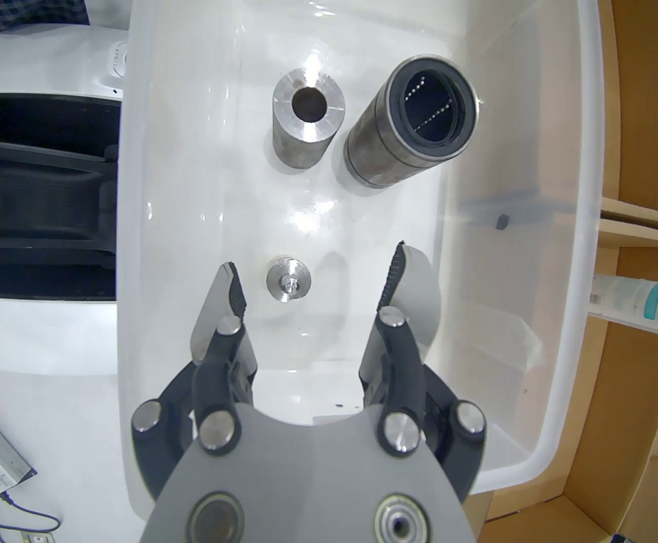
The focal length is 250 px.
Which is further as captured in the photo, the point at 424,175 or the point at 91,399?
the point at 91,399

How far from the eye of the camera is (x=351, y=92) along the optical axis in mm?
177

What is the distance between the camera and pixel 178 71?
0.513 ft

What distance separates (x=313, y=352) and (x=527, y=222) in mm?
167

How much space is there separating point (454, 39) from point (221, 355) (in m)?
0.268

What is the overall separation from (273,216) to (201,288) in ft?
0.236

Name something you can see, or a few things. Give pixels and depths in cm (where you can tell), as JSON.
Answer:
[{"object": "small stud", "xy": [289, 281]}, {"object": "dark bearing", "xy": [410, 128], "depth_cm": 11.2}, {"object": "metal sleeve", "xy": [303, 124], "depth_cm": 12.5}]

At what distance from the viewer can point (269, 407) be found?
0.633 ft

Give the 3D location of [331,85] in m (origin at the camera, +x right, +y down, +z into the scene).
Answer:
(0.007, -0.091, 0.124)

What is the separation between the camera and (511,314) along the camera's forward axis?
0.450ft

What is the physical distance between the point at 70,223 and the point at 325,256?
0.511 m

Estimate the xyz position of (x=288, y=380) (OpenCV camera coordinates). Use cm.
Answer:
(-2.3, 9.5, 19.3)

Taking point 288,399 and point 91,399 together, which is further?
point 91,399

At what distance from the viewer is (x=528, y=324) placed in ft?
0.416

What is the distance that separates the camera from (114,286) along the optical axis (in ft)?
1.381

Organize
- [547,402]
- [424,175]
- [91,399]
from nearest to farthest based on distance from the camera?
1. [547,402]
2. [424,175]
3. [91,399]

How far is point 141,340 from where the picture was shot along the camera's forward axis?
82 mm

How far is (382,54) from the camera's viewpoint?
0.582 feet
